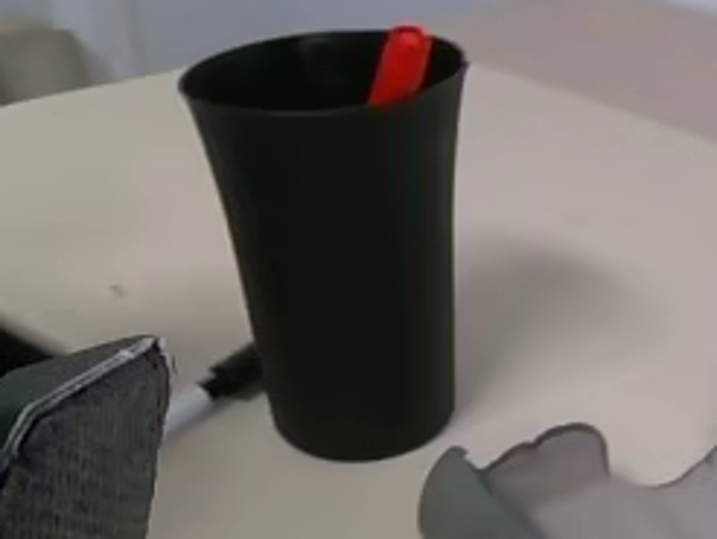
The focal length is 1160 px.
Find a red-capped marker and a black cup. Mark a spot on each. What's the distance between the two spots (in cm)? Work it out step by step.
Red-capped marker: at (409, 48), depth ~ 28.2 cm
Black cup: at (365, 374), depth ~ 32.1 cm
Difference across the image ~ 8.3 cm
Depth difference = 32.1 - 28.2 = 3.9 cm
Distance = sqrt(difference across the image**2 + depth difference**2) = sqrt(8.3**2 + 3.9**2) = 9.2 cm
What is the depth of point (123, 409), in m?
0.091
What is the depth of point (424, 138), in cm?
29.3
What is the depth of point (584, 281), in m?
0.433
